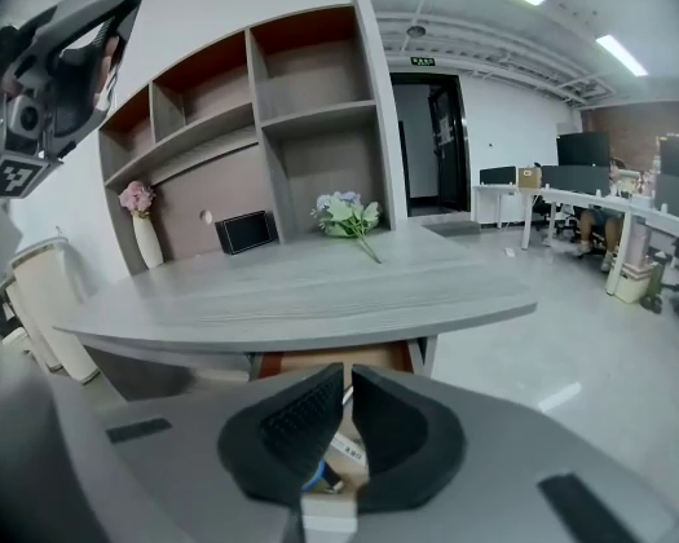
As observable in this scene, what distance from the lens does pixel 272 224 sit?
1.765ft

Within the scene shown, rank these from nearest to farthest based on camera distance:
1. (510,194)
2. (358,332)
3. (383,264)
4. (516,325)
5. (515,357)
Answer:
(358,332), (383,264), (515,357), (516,325), (510,194)

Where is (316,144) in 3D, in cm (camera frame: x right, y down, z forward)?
(-6.4, -33.9, 46.6)

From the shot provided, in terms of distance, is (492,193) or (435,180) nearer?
(492,193)

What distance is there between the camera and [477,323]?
0.397 ft

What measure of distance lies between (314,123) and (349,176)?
6.42 inches

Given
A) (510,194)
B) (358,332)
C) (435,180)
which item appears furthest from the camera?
(435,180)

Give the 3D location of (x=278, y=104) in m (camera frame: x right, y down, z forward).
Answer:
(-0.168, -0.452, 0.422)

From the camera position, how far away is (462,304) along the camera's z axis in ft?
0.45

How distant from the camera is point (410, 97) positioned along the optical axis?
288.9cm

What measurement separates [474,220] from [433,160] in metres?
1.45

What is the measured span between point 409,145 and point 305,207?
389.8 centimetres

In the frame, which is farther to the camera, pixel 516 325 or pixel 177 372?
pixel 516 325

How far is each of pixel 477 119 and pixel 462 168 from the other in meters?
0.90

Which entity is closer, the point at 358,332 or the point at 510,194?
the point at 358,332

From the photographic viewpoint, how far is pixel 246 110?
349mm

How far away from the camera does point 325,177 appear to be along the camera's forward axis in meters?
0.50

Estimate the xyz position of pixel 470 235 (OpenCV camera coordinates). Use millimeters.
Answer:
(2092, -575, 2750)

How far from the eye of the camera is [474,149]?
2.54m

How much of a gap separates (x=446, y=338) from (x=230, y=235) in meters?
1.13

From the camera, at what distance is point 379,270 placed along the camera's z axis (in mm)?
223

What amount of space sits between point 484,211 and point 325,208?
3733mm

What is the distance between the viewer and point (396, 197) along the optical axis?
0.51 m
